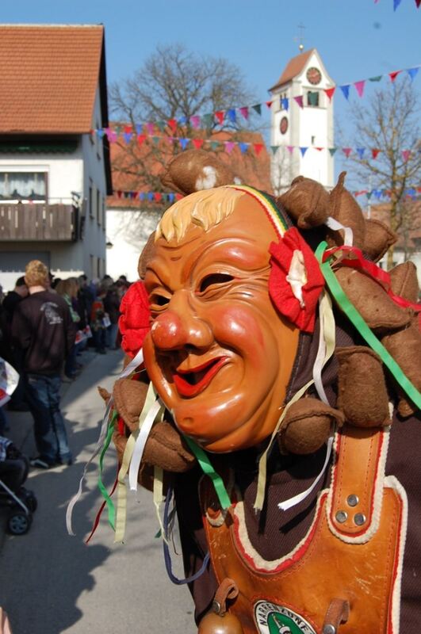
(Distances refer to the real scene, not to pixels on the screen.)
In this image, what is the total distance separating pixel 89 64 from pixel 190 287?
21.0 meters

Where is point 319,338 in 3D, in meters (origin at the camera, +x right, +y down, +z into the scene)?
(0.24, 0.05, 1.50)

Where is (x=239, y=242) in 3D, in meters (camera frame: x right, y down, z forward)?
(0.06, -0.16, 1.46)

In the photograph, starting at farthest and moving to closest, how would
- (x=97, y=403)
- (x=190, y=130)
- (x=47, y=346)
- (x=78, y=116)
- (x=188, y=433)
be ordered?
(x=190, y=130), (x=78, y=116), (x=97, y=403), (x=47, y=346), (x=188, y=433)

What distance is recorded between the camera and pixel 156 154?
3145 cm

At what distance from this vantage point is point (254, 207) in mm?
1526

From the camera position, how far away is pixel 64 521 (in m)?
5.11

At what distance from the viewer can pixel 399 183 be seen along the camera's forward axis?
51.6ft

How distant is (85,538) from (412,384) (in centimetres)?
402

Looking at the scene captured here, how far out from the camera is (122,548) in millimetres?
4777

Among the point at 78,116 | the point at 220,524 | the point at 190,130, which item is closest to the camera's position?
the point at 220,524

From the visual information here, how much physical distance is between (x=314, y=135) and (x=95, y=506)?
54803 mm

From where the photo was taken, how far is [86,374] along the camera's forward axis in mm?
12188

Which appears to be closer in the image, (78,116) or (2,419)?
(2,419)

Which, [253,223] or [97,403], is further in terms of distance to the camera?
[97,403]

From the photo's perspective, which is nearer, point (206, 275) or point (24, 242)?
point (206, 275)

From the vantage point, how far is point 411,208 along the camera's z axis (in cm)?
1731

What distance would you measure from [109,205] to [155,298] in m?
40.4

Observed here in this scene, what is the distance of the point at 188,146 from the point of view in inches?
1035

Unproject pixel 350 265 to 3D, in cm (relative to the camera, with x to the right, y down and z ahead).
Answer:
(31, -12, 155)

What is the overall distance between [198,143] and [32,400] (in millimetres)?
15680

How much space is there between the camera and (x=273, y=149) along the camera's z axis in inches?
595

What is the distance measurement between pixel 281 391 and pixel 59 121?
1883 centimetres
